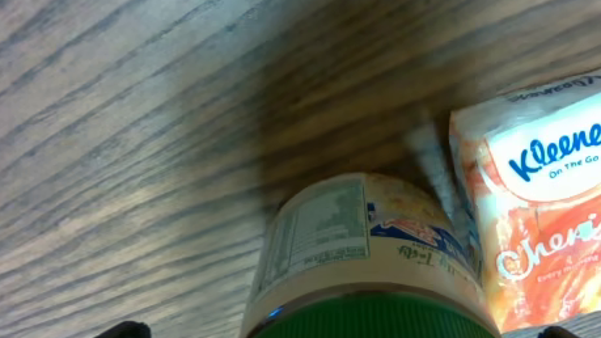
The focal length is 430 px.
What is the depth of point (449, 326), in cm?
8.3
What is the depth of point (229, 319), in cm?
17.0
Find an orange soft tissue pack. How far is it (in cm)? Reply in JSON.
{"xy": [561, 144], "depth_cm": 11.3}
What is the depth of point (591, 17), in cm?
12.0
